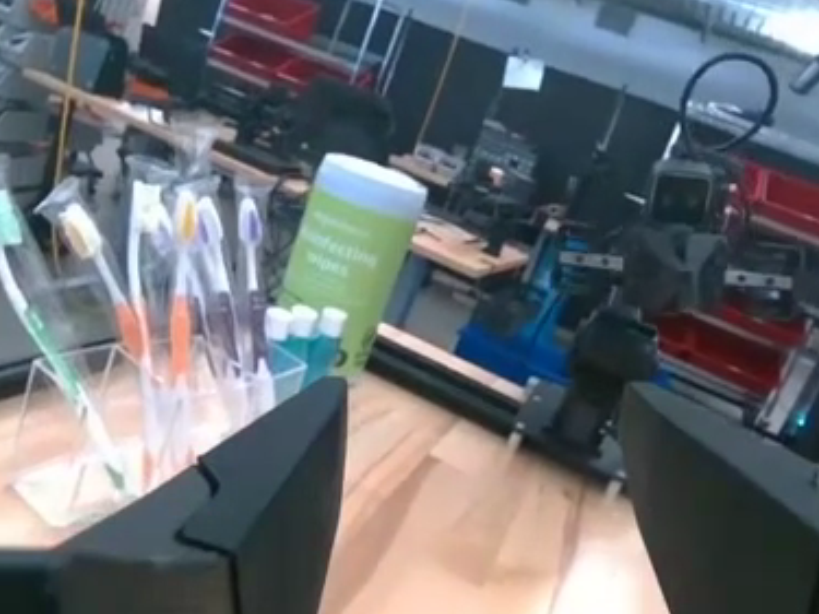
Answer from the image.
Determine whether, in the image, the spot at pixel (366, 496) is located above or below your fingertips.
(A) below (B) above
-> (A)
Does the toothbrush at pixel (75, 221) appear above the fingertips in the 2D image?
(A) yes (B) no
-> (A)
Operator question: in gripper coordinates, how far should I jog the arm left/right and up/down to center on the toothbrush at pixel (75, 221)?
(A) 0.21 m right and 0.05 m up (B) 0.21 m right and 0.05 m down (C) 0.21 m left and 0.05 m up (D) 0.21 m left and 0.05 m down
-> (D)
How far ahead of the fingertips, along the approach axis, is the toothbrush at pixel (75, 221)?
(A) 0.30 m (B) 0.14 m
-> (A)
